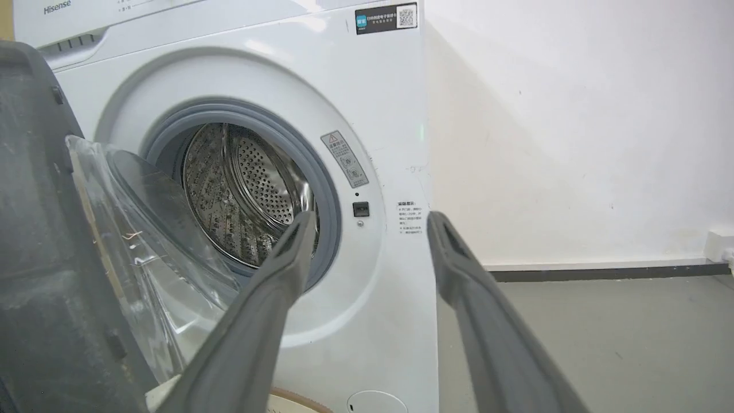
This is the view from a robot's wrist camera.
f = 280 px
[request] If you measured straight from the white wall at <574, 132> to the washing machine at <378, 115> with a ruler, what would you get, in mm?
[reply] 709 mm
[request] If you measured straight from the spot at pixel <473, 173> to the spot at pixel <635, 101> with a ruler, what would you get, in mm?
[reply] 451 mm
[request] If you measured straight from the spot at pixel <383, 316> to the spot at pixel <211, 90> with a ruler, what would you get, in mm?
[reply] 410 mm
[request] If you measured straight from the spot at pixel <673, 140> to the spot at pixel <276, 47> with a ruler, what would you get, in mm?
[reply] 1032 mm
[request] camera to the spot at pixel <383, 316> distance pls
Measure in mm.
[reply] 438 mm
[request] Would you say the spot at pixel <673, 140> is behind the washing machine at <378, 115>, depth-wise, from the camera's view?
[reply] yes
[request] What's the distance from my viewpoint to the white wall at <574, 132>, in mm?
[reply] 757 mm
